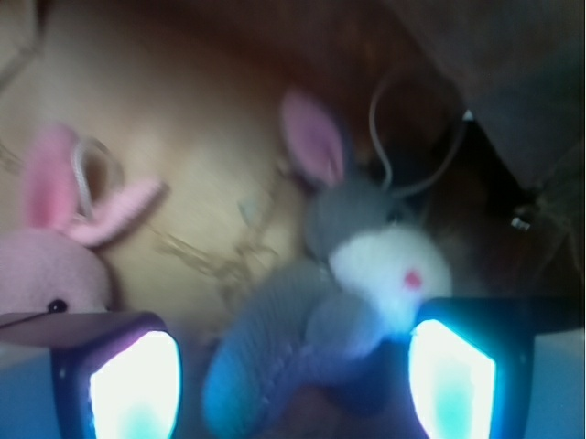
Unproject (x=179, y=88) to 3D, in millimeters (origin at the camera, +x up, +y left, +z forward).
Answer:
(47, 34, 103)

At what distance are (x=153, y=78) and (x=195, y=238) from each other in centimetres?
5.8

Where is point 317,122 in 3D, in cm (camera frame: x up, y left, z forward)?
(3.3, -1.3, 9.7)

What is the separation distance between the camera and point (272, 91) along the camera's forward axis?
104mm

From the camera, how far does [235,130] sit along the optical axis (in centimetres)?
10.4

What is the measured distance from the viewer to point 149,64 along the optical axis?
0.336ft

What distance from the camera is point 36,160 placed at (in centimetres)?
9.4

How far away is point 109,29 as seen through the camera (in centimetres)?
10.1

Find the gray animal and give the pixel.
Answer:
(357, 275)

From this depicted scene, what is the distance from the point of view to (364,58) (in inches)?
3.91

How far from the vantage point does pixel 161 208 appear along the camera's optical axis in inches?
3.91

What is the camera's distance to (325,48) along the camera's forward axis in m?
0.101

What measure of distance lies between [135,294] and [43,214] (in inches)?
1.56

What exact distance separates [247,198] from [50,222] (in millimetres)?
64

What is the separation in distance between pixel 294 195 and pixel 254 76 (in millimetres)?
44
